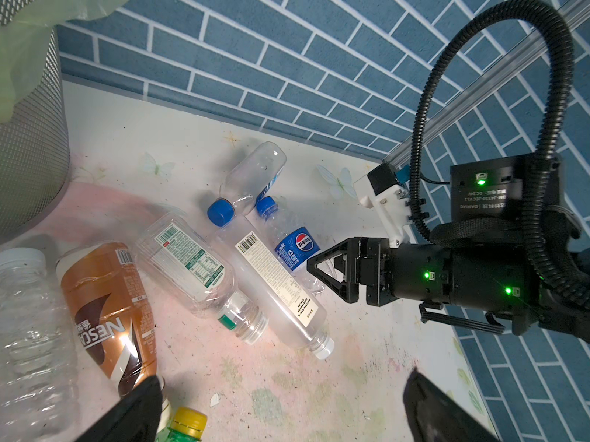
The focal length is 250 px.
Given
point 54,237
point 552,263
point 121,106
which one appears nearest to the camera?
point 552,263

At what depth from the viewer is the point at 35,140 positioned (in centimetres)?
18.9

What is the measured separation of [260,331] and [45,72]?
0.274 m

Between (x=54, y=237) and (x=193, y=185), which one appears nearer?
(x=54, y=237)

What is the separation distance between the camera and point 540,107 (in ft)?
1.775

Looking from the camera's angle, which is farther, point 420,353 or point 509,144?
point 509,144

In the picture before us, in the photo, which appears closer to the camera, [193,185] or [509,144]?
[193,185]

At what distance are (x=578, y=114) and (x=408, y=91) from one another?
29.1 cm

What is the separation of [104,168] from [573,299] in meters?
0.455

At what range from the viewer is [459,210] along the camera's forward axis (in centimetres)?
22.2

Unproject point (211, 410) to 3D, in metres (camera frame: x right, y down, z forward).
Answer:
(-0.091, 0.193, 0.250)

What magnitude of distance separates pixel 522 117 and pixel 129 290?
758 millimetres

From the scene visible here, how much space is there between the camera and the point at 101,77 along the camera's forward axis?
378mm

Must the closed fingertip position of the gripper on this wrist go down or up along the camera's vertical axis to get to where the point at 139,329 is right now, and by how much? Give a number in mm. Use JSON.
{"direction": "down", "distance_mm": 32}

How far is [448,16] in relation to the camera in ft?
1.498

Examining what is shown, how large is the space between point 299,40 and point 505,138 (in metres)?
0.491

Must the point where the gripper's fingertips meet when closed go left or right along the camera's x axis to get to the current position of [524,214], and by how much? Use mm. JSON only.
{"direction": "right", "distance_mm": 164}

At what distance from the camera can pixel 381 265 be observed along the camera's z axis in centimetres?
25.9

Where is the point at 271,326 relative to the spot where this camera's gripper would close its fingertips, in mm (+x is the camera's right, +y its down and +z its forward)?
(-27, 72, 227)

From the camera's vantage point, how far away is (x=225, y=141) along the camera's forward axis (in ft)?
1.443

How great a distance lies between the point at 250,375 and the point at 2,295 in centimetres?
25.5

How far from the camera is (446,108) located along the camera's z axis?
2.162 ft

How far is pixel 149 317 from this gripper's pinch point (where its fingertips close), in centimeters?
19.0

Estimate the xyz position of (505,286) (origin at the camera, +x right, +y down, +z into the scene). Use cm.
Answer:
(16.9, 5.0, 20.6)

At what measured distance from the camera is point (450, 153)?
0.671m

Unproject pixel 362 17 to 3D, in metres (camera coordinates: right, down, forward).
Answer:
(0.102, -0.292, 0.415)

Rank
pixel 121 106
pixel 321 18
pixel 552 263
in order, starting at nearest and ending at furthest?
pixel 552 263, pixel 121 106, pixel 321 18
